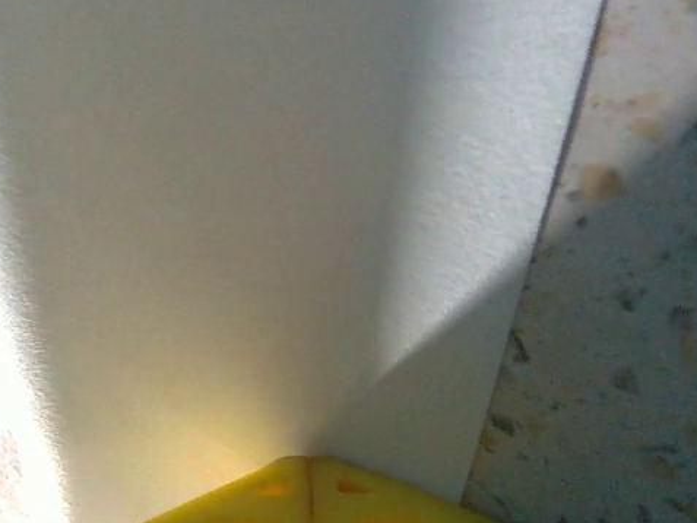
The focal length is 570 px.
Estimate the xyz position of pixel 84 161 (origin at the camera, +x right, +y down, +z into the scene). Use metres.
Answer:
(-0.053, -0.020, 0.110)

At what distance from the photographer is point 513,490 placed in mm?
69

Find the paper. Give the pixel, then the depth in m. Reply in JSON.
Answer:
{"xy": [262, 181], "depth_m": 0.079}

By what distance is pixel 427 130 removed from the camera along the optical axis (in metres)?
0.062

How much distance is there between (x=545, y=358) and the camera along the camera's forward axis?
0.062 meters

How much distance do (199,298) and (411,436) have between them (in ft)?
0.142

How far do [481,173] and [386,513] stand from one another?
43mm

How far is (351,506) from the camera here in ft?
0.238

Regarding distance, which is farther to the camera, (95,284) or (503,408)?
(95,284)

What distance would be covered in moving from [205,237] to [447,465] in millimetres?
50

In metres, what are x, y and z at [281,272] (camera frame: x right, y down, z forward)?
(-0.010, 0.002, 0.082)

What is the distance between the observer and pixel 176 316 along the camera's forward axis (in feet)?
0.339

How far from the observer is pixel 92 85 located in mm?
100

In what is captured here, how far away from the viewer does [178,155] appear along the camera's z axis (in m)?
0.089

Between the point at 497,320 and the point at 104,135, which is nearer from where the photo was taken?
the point at 497,320

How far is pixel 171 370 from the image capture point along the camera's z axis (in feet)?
0.362

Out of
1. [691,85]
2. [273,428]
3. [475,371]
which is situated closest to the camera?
[691,85]

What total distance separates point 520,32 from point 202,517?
0.065 metres
